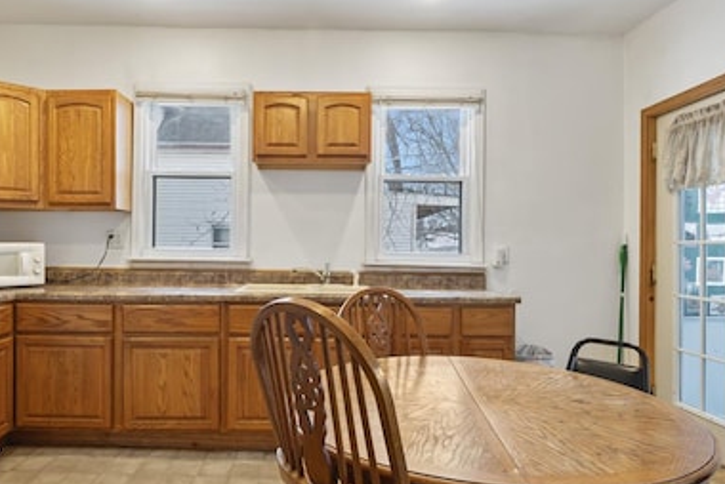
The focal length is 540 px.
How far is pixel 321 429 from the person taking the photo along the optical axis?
1.09 meters

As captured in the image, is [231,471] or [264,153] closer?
[231,471]

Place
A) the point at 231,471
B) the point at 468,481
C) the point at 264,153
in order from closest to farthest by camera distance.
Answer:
the point at 468,481
the point at 231,471
the point at 264,153

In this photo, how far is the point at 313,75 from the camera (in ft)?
12.0

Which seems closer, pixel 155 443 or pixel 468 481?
pixel 468 481

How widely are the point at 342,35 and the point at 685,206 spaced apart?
7.76 feet

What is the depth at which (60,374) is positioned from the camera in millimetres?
2840

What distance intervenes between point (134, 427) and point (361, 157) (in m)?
2.08

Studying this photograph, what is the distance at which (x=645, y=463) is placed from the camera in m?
1.08

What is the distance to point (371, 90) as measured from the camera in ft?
12.0

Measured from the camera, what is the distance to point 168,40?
11.7 ft

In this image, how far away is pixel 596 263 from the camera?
3.76 meters

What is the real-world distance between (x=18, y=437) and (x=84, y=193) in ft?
4.90

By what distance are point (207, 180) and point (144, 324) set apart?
3.75 feet

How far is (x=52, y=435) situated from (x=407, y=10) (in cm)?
329

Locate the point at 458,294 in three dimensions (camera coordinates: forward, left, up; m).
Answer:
(3.12, -0.53, -0.31)

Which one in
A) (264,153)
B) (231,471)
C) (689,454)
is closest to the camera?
(689,454)

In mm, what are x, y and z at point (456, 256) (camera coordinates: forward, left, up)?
(3731, -624, -106)

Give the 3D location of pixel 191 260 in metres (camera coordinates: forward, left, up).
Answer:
(3.53, 1.16, -0.13)

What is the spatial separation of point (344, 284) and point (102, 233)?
166cm

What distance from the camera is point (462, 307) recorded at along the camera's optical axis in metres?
3.05

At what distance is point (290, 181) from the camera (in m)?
3.60
